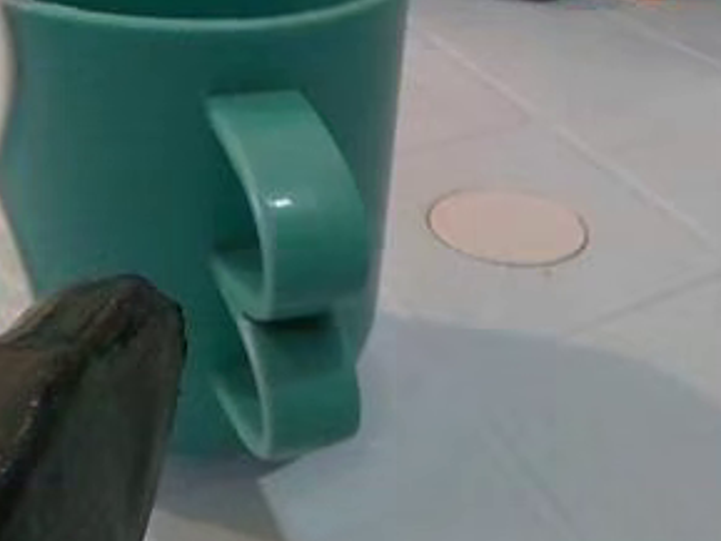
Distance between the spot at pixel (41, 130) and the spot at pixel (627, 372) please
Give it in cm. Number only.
14.4
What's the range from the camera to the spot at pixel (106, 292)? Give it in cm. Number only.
8.9
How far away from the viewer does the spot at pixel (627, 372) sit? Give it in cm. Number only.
23.5
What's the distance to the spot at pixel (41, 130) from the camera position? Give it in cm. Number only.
15.3
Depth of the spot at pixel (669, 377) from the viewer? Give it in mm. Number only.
235
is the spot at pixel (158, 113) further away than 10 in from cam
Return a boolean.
False
